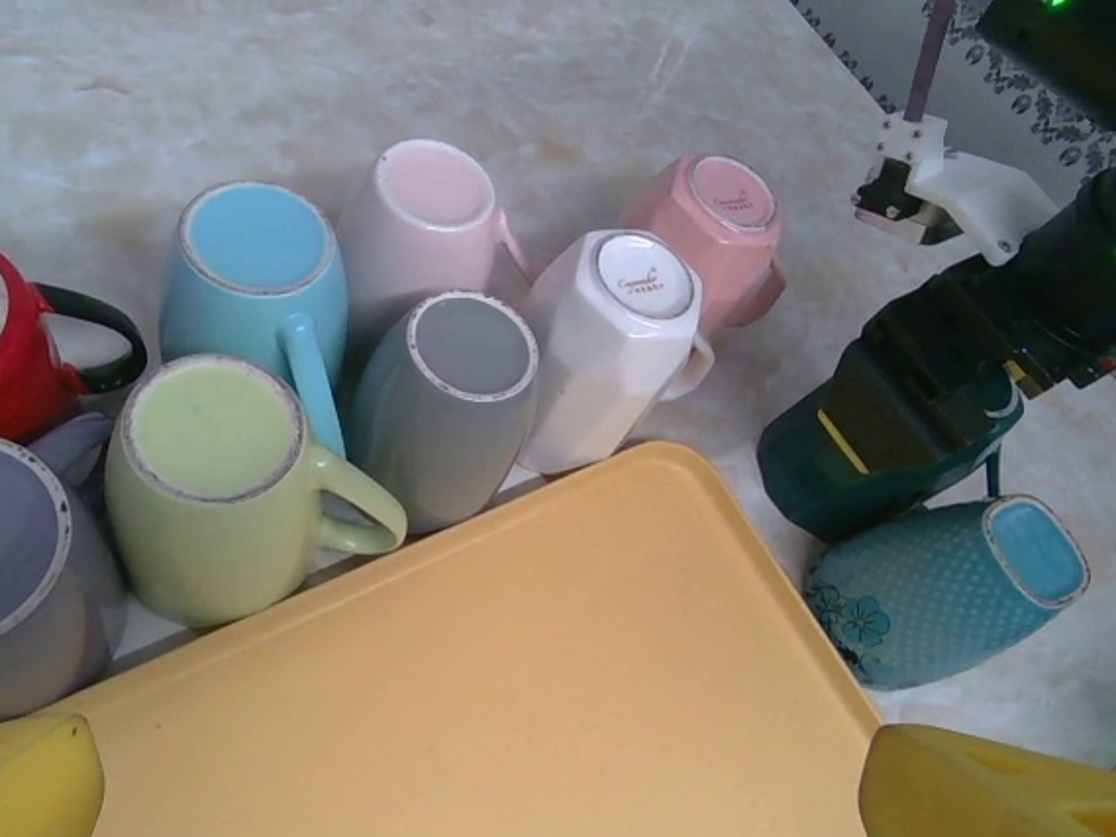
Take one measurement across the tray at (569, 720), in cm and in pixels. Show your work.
Real size ≈ 35.1 cm
Opposite edges: (87, 691), (860, 691)
Size in the image = 860 − 87 = 773 px
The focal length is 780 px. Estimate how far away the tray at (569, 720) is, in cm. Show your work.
Depth = focal length × real size / size in the image = 780 × 35.1 / 773 = 35.4 cm
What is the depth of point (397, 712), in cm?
32.4
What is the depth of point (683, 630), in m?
0.378
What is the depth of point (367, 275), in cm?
33.5
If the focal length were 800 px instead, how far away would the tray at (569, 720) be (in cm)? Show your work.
Depth = focal length × real size / size in the image = 800 × 35.1 / 773 = 36.3 cm
